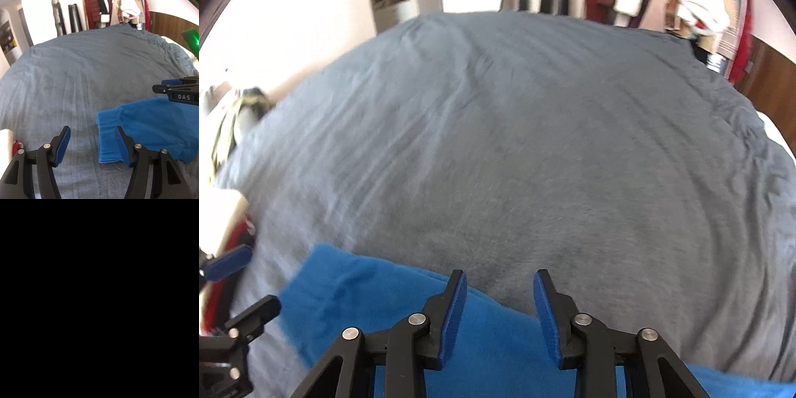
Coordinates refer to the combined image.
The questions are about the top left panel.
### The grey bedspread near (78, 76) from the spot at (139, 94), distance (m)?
0.226 m

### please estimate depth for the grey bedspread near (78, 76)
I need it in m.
0.342 m

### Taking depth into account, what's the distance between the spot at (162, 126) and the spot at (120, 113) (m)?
0.116 m

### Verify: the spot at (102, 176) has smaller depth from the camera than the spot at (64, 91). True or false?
True

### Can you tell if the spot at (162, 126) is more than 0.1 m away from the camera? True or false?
True

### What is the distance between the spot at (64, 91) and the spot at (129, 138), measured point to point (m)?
0.260 m

